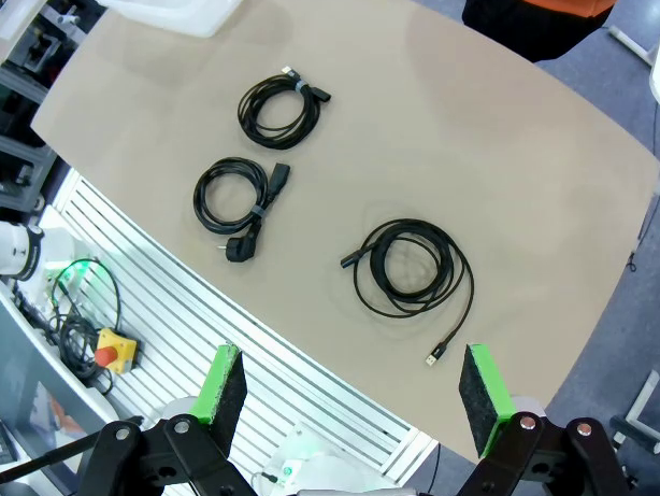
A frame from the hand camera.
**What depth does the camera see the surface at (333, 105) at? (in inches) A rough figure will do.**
~23 inches

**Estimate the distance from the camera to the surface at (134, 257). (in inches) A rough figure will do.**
~31 inches

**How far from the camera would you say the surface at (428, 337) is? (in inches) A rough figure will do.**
~21 inches

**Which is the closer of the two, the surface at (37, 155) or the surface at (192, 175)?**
the surface at (192, 175)

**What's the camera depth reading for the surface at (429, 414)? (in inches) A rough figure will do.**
~20 inches

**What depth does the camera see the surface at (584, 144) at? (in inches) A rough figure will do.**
~21 inches

